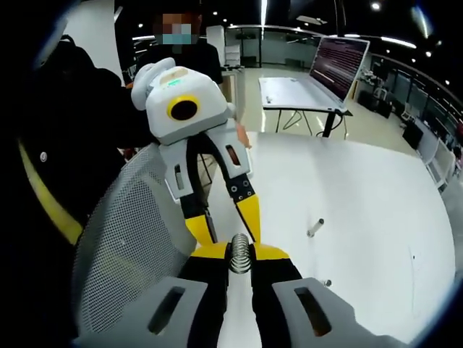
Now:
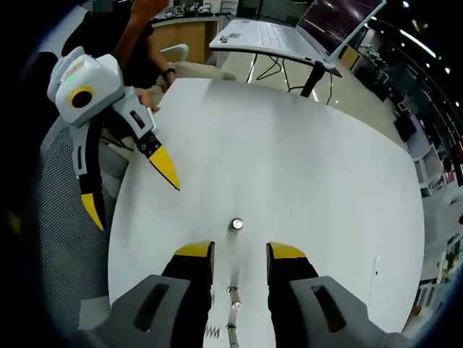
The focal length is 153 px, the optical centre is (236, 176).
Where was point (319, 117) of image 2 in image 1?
[342, 152]
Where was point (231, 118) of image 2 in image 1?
[283, 163]
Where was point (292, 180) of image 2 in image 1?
[336, 200]
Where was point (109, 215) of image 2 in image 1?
[187, 244]
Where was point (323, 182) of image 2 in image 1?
[356, 198]
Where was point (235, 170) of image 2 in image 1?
[297, 199]
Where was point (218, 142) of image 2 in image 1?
[280, 181]
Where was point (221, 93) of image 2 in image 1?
[269, 143]
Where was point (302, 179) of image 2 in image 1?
[342, 198]
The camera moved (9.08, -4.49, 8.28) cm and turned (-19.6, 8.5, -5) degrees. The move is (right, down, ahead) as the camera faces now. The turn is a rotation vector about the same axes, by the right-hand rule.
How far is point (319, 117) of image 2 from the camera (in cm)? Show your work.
Same point in image 1: (342, 152)
Lens distortion: too large to triangulate
Depth: about 35.4 cm
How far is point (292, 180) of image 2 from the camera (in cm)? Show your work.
Same point in image 1: (336, 200)
Lens distortion: too large to triangulate
Depth: about 26.9 cm
